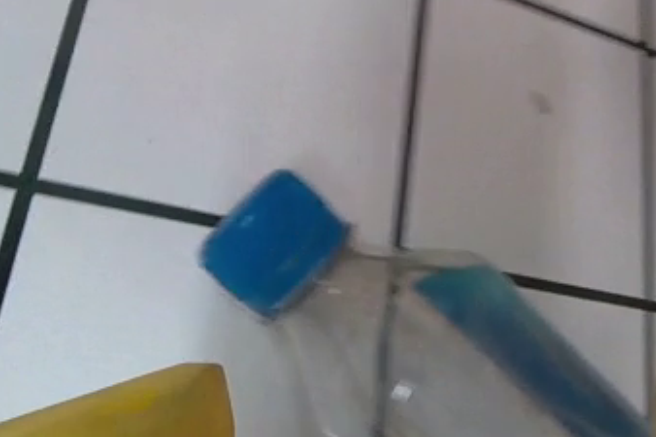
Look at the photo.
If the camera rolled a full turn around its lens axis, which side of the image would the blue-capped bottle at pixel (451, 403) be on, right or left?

right

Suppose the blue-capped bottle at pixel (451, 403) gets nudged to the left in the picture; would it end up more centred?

yes

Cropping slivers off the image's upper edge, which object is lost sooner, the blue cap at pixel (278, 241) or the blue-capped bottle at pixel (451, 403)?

the blue cap

